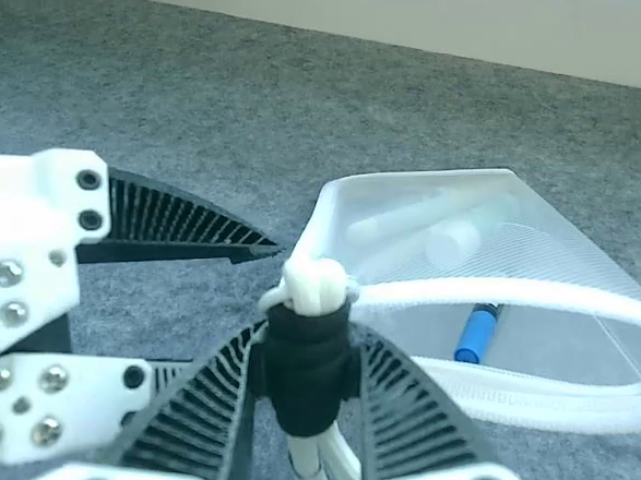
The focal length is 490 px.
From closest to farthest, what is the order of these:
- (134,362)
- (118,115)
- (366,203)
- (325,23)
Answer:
1. (134,362)
2. (366,203)
3. (118,115)
4. (325,23)

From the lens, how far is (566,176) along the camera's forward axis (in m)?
0.354

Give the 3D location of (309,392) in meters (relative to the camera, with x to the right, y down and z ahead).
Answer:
(-0.002, 0.033, 0.107)

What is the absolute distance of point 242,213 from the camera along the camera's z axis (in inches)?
13.36

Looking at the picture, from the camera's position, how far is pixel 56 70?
1.560ft

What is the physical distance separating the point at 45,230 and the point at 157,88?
14.45 inches

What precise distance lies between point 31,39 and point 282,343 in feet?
1.832

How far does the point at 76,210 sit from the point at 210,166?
0.250 metres

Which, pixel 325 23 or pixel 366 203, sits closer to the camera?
pixel 366 203

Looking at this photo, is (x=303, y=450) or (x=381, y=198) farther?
(x=381, y=198)

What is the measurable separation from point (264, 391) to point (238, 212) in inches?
9.46

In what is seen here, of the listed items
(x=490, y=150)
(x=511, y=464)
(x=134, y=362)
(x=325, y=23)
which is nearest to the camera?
(x=134, y=362)

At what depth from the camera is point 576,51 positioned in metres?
0.426

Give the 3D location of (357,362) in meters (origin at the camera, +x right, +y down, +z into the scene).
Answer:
(0.008, 0.026, 0.105)

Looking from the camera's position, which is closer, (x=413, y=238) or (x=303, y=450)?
(x=303, y=450)

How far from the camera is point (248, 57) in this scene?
481mm

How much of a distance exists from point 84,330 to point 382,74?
1.069 ft

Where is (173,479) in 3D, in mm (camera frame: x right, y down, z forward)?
(-21, 34, 71)

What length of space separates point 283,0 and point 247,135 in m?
0.193

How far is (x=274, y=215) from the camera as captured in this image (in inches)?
13.25

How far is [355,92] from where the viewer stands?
43.5cm

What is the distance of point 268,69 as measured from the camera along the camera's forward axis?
464 mm

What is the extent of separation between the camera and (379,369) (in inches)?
3.85
